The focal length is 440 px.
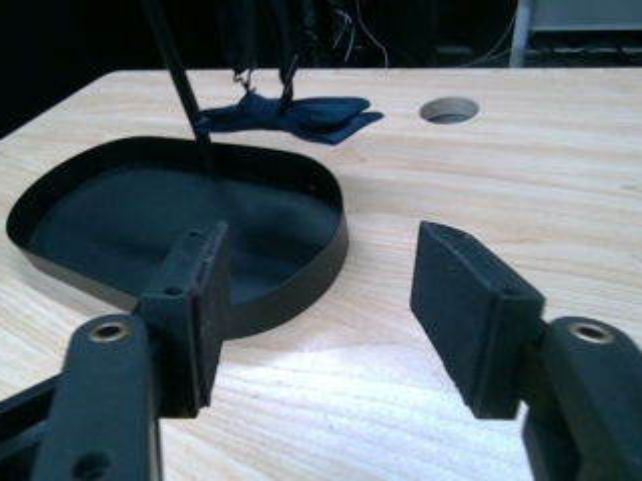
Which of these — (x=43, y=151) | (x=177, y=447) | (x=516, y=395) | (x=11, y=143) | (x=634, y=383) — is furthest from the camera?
(x=11, y=143)

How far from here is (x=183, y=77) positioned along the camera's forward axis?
30.7cm

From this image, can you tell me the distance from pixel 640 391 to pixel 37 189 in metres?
0.437

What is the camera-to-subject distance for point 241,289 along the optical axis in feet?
0.897

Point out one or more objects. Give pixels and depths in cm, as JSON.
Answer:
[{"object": "stand", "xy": [185, 91], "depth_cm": 31.4}]

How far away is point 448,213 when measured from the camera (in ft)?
0.971

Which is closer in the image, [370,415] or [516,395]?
[516,395]

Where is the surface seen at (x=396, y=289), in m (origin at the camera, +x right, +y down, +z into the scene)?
(0.043, 0.028, 0.256)

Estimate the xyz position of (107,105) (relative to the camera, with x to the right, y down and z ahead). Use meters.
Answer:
(-0.289, -0.183, 0.565)

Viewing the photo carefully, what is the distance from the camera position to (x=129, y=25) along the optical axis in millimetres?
1362

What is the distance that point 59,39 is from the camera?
1112mm

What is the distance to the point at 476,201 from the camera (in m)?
0.300

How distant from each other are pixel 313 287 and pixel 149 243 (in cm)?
14.8

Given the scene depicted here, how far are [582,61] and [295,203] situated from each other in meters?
1.853

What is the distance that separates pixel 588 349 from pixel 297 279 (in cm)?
17.7

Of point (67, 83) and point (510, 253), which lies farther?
point (67, 83)

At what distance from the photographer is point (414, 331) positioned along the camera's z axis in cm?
23.3

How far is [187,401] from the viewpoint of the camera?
3.01 inches
